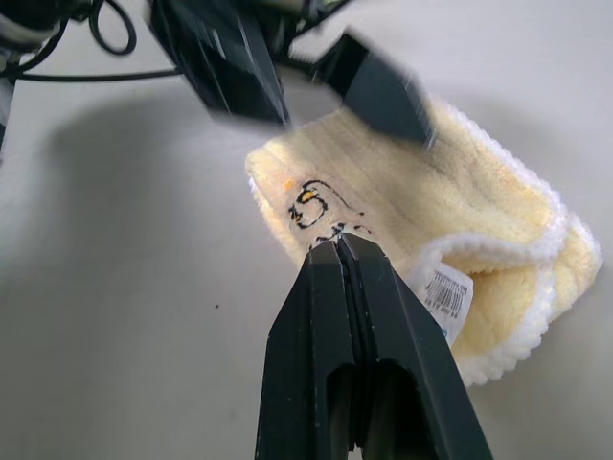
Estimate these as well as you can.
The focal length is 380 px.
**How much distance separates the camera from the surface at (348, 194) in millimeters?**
184 millimeters

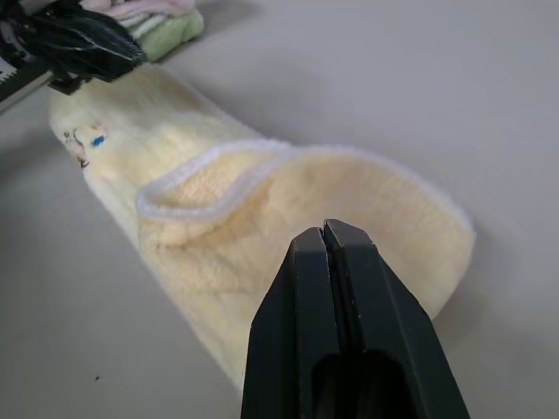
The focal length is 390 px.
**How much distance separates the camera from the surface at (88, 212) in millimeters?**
275 millimeters

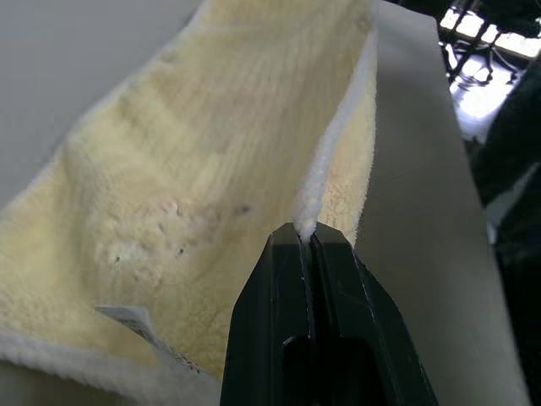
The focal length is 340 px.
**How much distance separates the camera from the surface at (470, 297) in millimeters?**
210 millimeters

